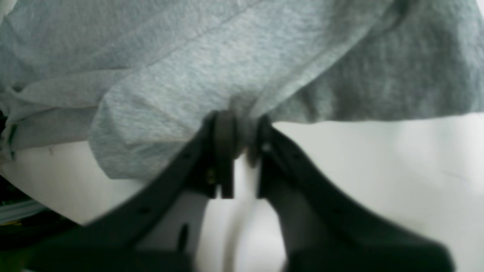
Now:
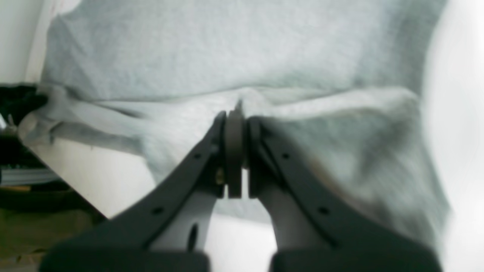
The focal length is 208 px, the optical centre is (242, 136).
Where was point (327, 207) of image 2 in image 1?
on the gripper
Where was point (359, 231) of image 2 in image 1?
on the gripper
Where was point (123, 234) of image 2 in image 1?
on the gripper
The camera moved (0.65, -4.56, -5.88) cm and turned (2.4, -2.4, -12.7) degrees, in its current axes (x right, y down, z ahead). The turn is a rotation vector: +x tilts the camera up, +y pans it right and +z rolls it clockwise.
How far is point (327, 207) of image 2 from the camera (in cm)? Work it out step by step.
Match in image 1: it moves with the camera, so can't triangulate
Depth by eye ~ 5.9 cm
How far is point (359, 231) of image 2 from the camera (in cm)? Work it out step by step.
Match in image 1: it moves with the camera, so can't triangulate
Depth by eye ~ 5.1 cm
